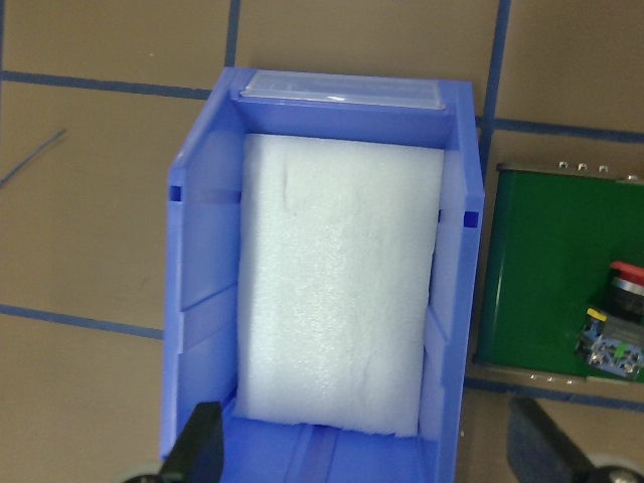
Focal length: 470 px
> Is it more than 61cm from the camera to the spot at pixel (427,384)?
no
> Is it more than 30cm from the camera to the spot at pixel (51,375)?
yes
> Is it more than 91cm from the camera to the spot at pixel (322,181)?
no
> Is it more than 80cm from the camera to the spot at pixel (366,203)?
no
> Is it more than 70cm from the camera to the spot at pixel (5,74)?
no
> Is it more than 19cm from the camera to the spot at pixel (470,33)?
yes
